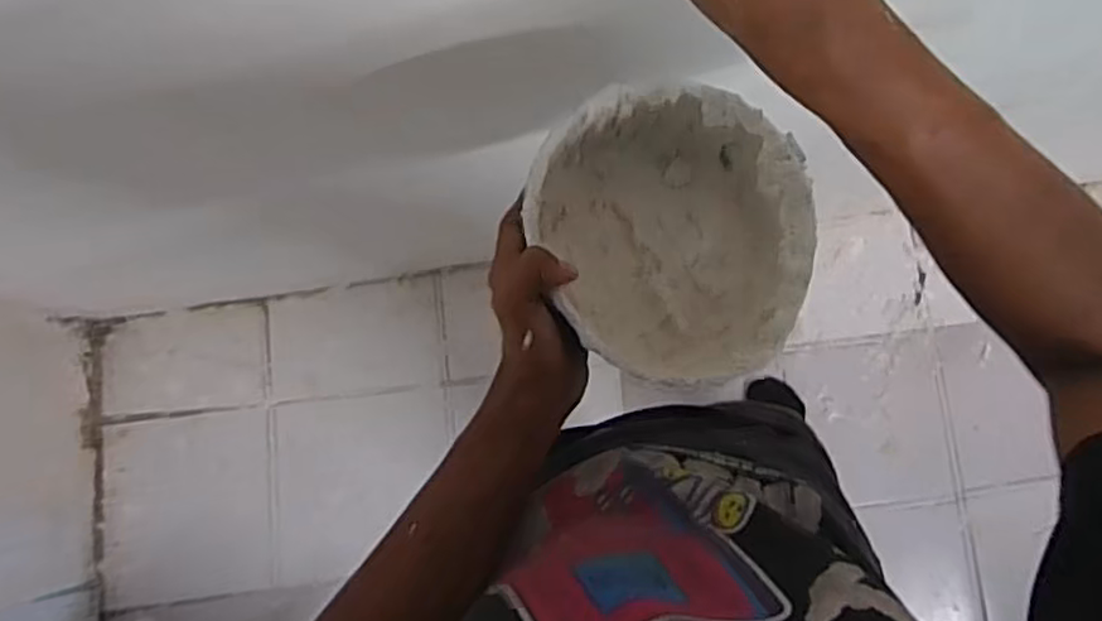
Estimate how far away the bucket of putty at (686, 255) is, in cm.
51.7
